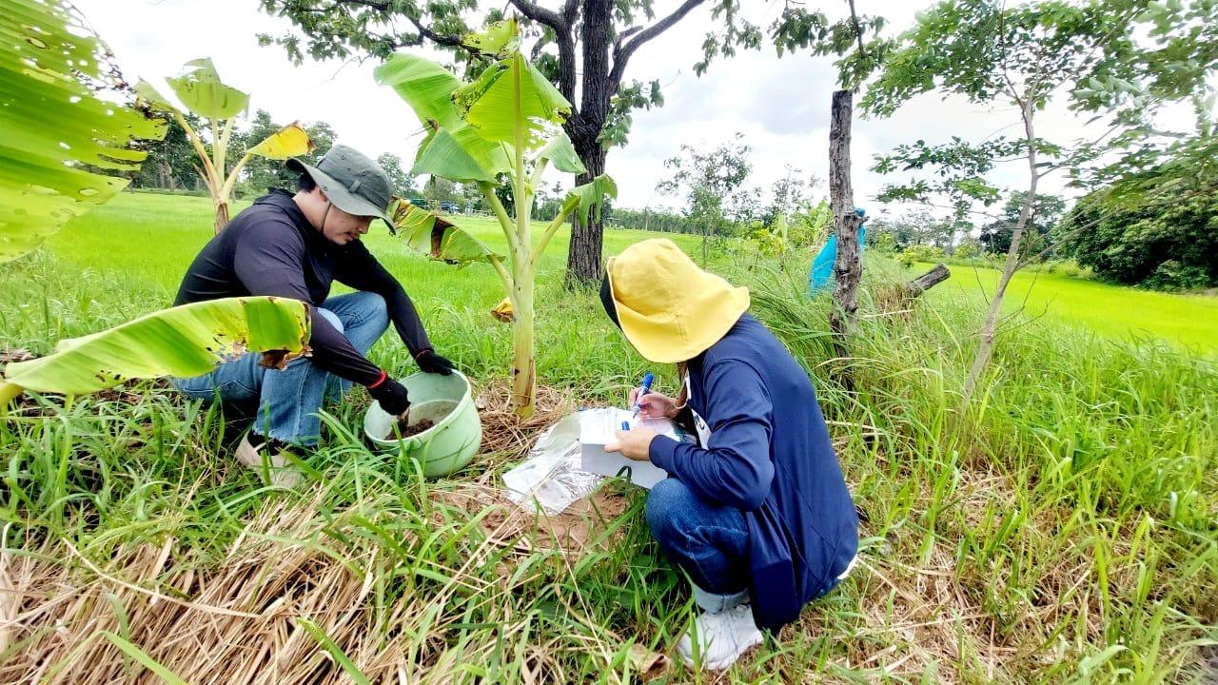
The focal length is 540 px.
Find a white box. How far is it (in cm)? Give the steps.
Location: (616, 460)
Edges: (579, 430), (668, 473)
Size in the image = sqrt((668 - 579)^2 + (473 - 430)^2) = 99 px
Actual size: about 24.4 cm
Distance from the camera = focal length * actual size / size in the image = 540 * 24.4 / 99 = 133.1 cm
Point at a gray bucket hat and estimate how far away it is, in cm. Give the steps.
Location: (350, 182)
Edges: (292, 157), (396, 230)
Size in the image = sqrt((396 - 292)^2 + (230 - 157)^2) = 127 px
Actual size: about 35.1 cm
Distance from the camera = focal length * actual size / size in the image = 540 * 35.1 / 127 = 149.2 cm
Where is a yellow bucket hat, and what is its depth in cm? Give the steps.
Location: (671, 302)
Edges: (607, 265), (726, 333)
Size in the image = sqrt((726 - 607)^2 + (333 - 265)^2) = 137 px
Actual size: about 29.7 cm
Distance from the camera = focal length * actual size / size in the image = 540 * 29.7 / 137 = 117.1 cm
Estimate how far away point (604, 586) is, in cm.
121.4
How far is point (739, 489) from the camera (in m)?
1.019
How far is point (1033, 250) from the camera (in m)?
1.696
